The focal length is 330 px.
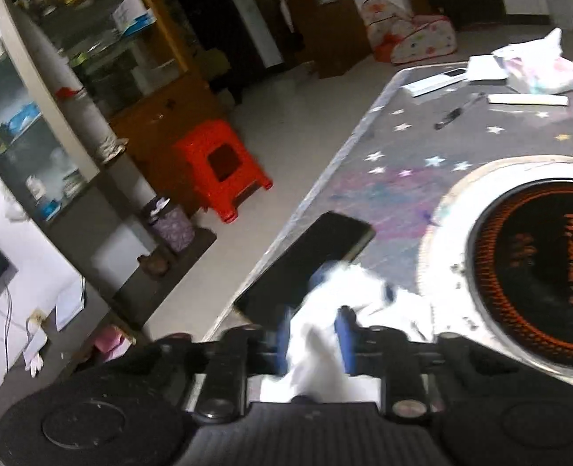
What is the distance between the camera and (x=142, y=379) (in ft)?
0.21

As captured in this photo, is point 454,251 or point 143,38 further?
point 143,38

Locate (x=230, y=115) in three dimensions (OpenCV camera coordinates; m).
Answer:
(-0.686, -1.399, 3.704)

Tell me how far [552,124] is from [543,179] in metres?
0.14

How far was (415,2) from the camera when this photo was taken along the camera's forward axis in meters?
3.01

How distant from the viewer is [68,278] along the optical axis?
149.1cm

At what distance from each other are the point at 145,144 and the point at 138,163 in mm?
126

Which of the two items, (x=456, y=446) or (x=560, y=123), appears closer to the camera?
(x=456, y=446)

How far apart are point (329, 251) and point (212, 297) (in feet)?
3.90

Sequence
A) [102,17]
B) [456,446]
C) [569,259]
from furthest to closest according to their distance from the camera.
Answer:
[102,17]
[569,259]
[456,446]

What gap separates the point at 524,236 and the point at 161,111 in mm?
2013

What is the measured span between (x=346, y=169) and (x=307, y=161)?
1594 mm

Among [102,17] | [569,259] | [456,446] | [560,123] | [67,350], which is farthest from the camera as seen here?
[102,17]

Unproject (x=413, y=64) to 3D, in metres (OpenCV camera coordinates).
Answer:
(1.171, -1.594, 2.630)

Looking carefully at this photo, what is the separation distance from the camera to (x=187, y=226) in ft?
5.62

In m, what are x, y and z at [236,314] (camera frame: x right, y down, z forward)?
(-0.054, 0.087, 0.340)

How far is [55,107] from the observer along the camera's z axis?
3.520 feet

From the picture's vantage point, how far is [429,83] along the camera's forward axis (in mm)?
554

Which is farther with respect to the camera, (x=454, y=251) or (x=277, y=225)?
(x=277, y=225)

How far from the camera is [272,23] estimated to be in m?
4.01

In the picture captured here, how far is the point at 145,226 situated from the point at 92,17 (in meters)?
1.50

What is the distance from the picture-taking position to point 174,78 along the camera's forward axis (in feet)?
6.25

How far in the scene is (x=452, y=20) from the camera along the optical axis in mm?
3170
